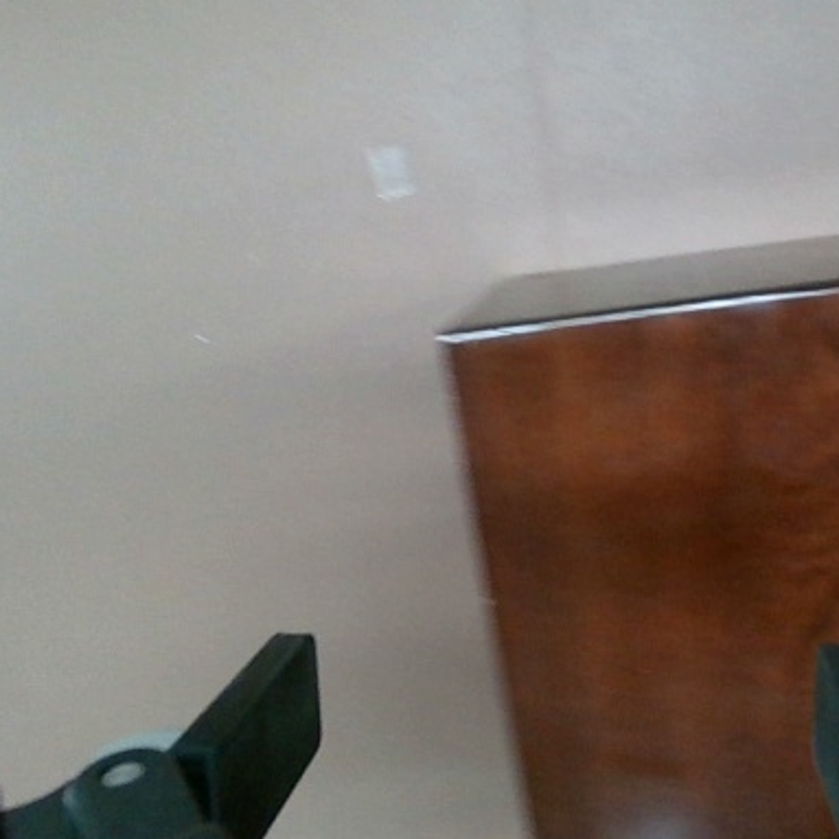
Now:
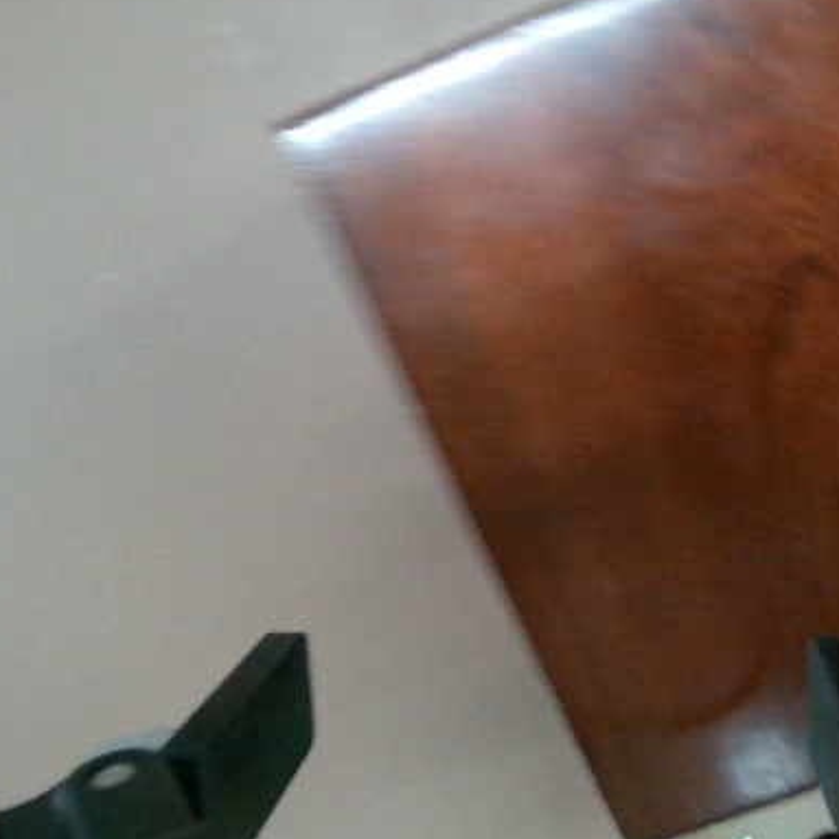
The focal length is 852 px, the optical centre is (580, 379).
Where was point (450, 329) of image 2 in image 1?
[533, 539]
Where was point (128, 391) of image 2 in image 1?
[198, 442]
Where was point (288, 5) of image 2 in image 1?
[443, 145]
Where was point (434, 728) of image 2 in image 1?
[391, 820]
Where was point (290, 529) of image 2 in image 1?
[310, 603]
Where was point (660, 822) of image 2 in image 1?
out of view
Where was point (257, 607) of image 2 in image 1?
hidden
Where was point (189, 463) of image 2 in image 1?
[234, 520]
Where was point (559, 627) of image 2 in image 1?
[556, 818]
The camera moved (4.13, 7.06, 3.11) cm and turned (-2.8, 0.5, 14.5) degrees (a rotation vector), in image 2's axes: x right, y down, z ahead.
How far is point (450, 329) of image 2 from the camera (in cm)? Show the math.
Match in image 1: (533, 539)
Lens distortion: small
Without the rotation = (533, 539) rotated by (2.8, -0.5, -14.5) degrees = (562, 504)
Disparity in y = 504 - 329 = 175 px
Pixels from centre = 504 - 379 = 125 px
Depth = (focal length × move down - pixels from centre × move ahead) / disparity = (852 × 7.06 - 125 × 3.11) / 175 = (6015.12 - 388.75) / 175 = 5626.37 / 175 = 32.2 cm
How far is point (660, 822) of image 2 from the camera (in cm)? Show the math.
Match in image 1: out of view, so can't triangulate
Depth by eye ≈ 38.0 cm
